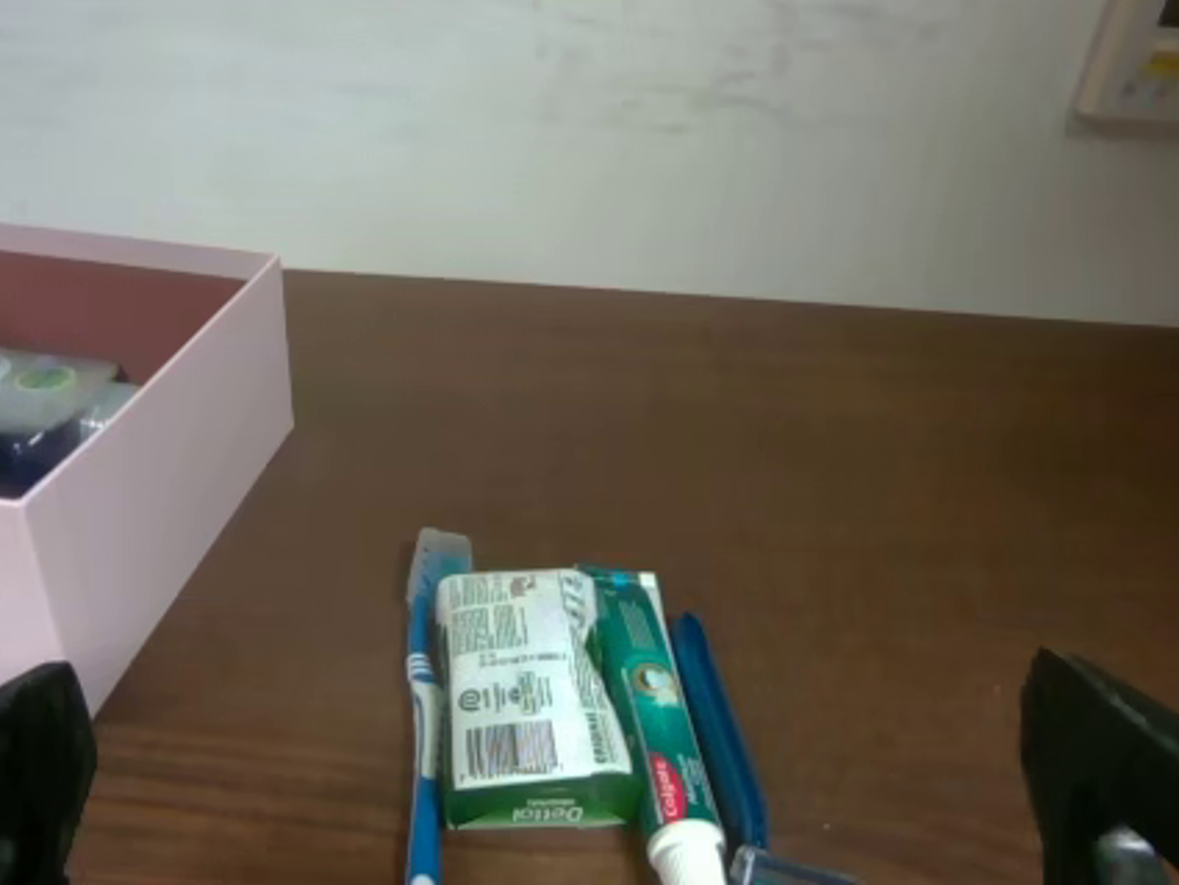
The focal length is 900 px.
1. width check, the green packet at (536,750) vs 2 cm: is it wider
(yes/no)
yes
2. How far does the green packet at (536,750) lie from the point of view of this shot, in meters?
approx. 0.255 m
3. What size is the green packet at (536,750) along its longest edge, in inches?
approx. 3.3 in
